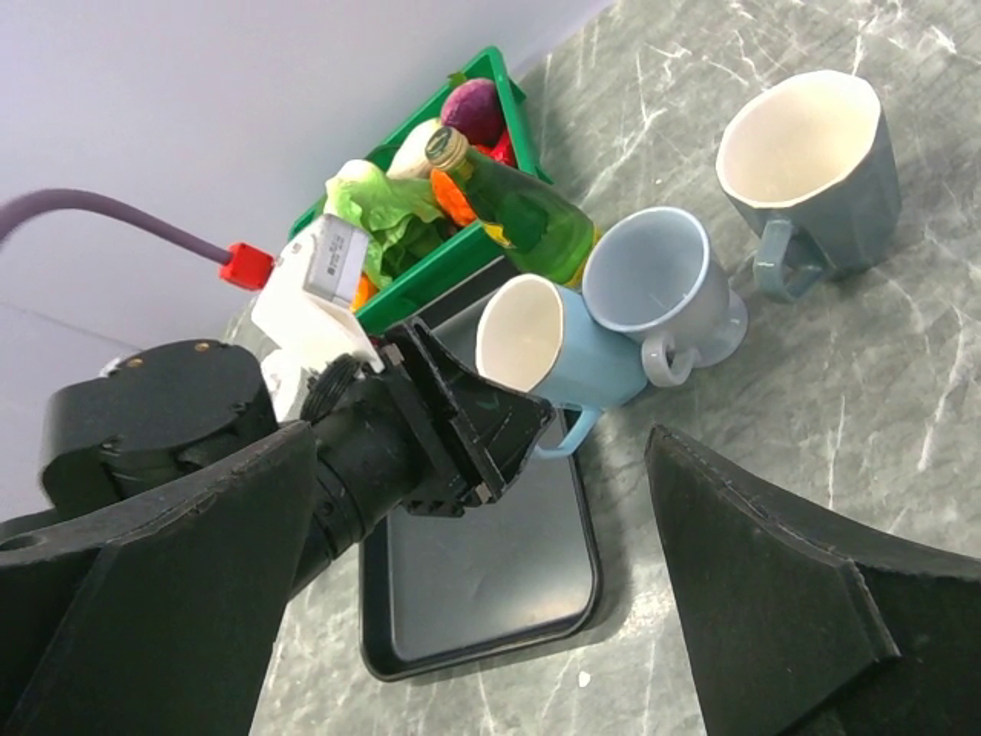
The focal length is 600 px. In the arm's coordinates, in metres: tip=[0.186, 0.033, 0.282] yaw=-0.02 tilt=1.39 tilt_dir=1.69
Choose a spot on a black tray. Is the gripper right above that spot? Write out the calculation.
Black tray: pixel (501, 578)
Spot straight below the gripper: (807, 567)
Error right in the image ~ -0.223 m
Error up in the image ~ 0.013 m
Image right, in the arm's axes = (cos(yaw), sin(yaw)) = (cos(-0.02), sin(-0.02)) = (1.000, -0.020)
Image up, in the arm's axes = (-sin(yaw), cos(yaw)) = (0.020, 1.000)
Move = error right * image right + error up * image up = -0.223 * (1.000, -0.020) + 0.013 * (0.020, 1.000) = (-0.223, 0.017) m
Goal = tip + move = (0.186, 0.033) + (-0.223, 0.017) = (-0.037, 0.050) m
Length of the move = sqrt((-0.223)**2 + 0.017**2) = 0.224 m
Lined up (within 0.02 m)? 0.224 >= 0.02, so no
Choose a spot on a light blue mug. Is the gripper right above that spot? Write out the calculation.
Light blue mug: pixel (526, 359)
Spot straight below the gripper: (807, 567)
Error right in the image ~ -0.117 m
Error up in the image ~ 0.130 m
Image right, in the arm's axes = (cos(yaw), sin(yaw)) = (cos(-0.02), sin(-0.02)) = (1.000, -0.020)
Image up, in the arm's axes = (-sin(yaw), cos(yaw)) = (0.020, 1.000)
Move = error right * image right + error up * image up = -0.117 * (1.000, -0.020) + 0.130 * (0.020, 1.000) = (-0.114, 0.132) m
Goal = tip + move = (0.186, 0.033) + (-0.114, 0.132) = (0.072, 0.165) m
Length of the move = sqrt((-0.114)**2 + 0.132**2) = 0.174 m
Lined up (within 0.02 m)? 0.174 >= 0.02, so no
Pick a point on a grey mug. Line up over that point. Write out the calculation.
Grey mug: pixel (805, 161)
Spot straight below the gripper: (807, 567)
Error right in the image ~ 0.065 m
Error up in the image ~ 0.216 m
Image right, in the arm's axes = (cos(yaw), sin(yaw)) = (cos(-0.02), sin(-0.02)) = (1.000, -0.020)
Image up, in the arm's axes = (-sin(yaw), cos(yaw)) = (0.020, 1.000)
Move = error right * image right + error up * image up = 0.065 * (1.000, -0.020) + 0.216 * (0.020, 1.000) = (0.069, 0.215) m
Goal = tip + move = (0.186, 0.033) + (0.069, 0.215) = (0.255, 0.248) m
Length of the move = sqrt(0.069**2 + 0.215**2) = 0.226 m
Lined up to begin with (within 0.02 m)? 0.226 >= 0.02, so no
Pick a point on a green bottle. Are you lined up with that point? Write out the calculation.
Green bottle: pixel (546, 236)
Spot straight below the gripper: (807, 567)
Error right in the image ~ -0.112 m
Error up in the image ~ 0.241 m
Image right, in the arm's axes = (cos(yaw), sin(yaw)) = (cos(-0.02), sin(-0.02)) = (1.000, -0.020)
Image up, in the arm's axes = (-sin(yaw), cos(yaw)) = (0.020, 1.000)
Move = error right * image right + error up * image up = -0.112 * (1.000, -0.020) + 0.241 * (0.020, 1.000) = (-0.107, 0.243) m
Goal = tip + move = (0.186, 0.033) + (-0.107, 0.243) = (0.079, 0.276) m
Length of the move = sqrt((-0.107)**2 + 0.243**2) = 0.266 m
Lined up (within 0.02 m)? 0.266 >= 0.02, so no
